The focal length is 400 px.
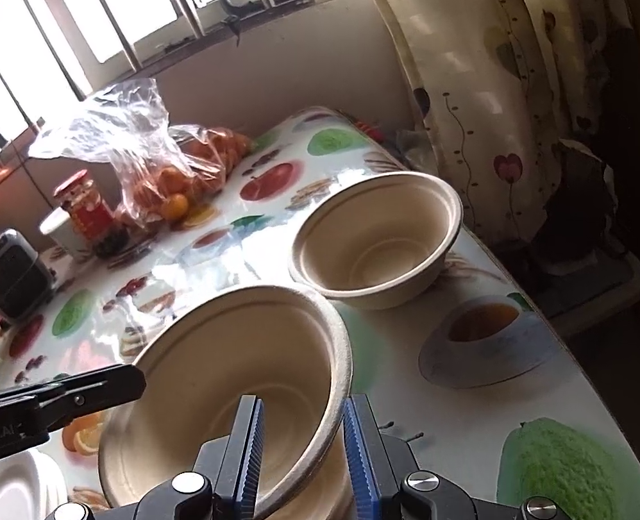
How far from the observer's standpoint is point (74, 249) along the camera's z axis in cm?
57.6

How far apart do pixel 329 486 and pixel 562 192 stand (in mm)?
599

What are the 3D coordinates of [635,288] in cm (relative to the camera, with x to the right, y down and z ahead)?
(59.9, 3.3, 56.8)

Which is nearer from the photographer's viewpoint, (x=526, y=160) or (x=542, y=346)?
(x=542, y=346)

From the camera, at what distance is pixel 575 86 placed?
2.142 feet

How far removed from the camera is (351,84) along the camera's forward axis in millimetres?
736

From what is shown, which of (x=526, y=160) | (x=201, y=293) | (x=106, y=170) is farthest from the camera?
(x=106, y=170)

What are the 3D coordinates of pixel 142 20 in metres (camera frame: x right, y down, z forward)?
(-0.369, -0.530, 0.675)

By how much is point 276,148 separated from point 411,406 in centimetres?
49.3

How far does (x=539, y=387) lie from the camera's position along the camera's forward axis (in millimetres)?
194

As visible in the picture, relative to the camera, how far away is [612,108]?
65.2 cm

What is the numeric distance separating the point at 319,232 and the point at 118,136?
0.43m

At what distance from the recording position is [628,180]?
640 mm

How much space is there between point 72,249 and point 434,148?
598 millimetres

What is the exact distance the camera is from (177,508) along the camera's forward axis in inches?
2.50

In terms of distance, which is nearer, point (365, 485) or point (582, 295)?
point (365, 485)

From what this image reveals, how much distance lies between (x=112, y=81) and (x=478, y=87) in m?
0.72

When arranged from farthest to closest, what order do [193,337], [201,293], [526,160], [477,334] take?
[526,160]
[201,293]
[477,334]
[193,337]

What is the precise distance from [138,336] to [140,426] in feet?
0.72

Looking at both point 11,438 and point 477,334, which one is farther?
point 477,334

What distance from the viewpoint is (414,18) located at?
1.477 feet

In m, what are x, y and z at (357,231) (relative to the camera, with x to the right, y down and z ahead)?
(0.031, -0.024, 0.329)

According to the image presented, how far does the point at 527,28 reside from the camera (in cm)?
42.6
